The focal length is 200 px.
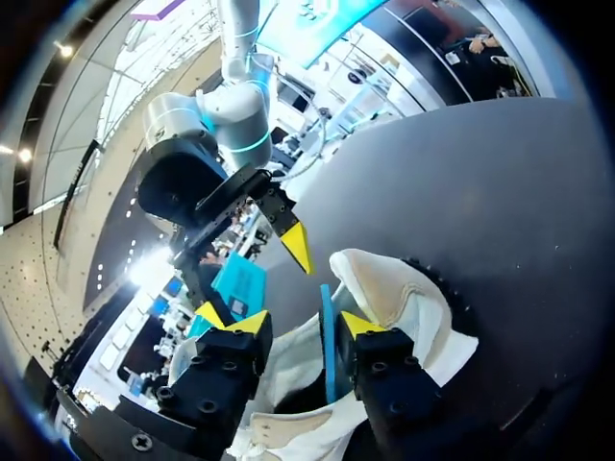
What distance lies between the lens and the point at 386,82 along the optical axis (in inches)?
81.55

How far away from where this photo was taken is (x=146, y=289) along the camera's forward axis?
4756mm

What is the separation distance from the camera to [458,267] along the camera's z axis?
14.7 centimetres

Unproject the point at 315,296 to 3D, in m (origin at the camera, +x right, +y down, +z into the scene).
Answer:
(0.017, 0.105, 0.341)

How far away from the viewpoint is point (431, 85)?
1127 mm

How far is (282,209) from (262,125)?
22.1 cm

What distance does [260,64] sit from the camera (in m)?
0.434

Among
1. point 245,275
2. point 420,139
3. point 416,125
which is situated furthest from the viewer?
point 245,275

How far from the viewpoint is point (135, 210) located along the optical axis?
4.928m

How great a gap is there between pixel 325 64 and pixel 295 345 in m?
4.592

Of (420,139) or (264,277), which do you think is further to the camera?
(264,277)

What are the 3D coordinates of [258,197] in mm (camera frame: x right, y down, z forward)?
(-41, -33, 173)

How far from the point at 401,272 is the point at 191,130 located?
257 millimetres

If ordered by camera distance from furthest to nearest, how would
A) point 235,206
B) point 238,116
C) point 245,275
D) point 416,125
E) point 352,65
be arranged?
point 352,65 → point 245,275 → point 416,125 → point 238,116 → point 235,206

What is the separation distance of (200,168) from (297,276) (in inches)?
13.75

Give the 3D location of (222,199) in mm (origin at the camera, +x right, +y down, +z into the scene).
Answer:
(-77, -34, 176)

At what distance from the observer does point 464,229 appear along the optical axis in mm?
160

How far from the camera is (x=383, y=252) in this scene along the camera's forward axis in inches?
10.14

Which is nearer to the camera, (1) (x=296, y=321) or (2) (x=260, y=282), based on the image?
(1) (x=296, y=321)

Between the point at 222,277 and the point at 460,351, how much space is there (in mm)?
535

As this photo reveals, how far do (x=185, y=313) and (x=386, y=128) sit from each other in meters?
6.346

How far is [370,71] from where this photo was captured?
2504 mm

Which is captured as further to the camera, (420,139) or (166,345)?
(166,345)
